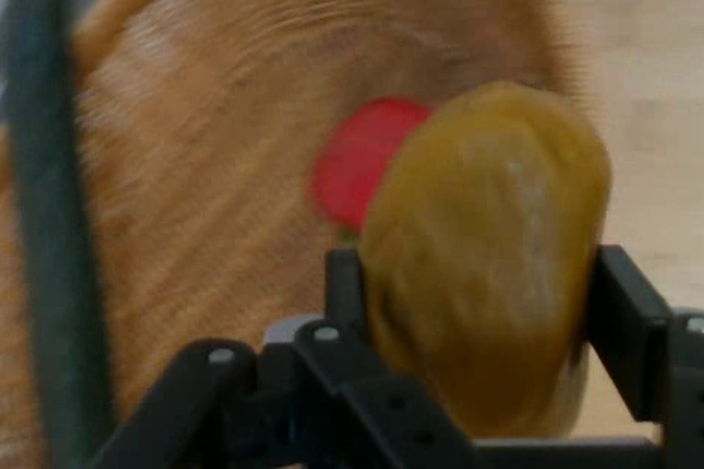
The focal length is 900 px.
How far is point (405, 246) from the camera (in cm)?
16.7
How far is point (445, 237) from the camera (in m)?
0.163
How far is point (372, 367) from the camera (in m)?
0.123
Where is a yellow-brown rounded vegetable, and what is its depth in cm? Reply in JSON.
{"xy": [481, 235], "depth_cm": 16.1}
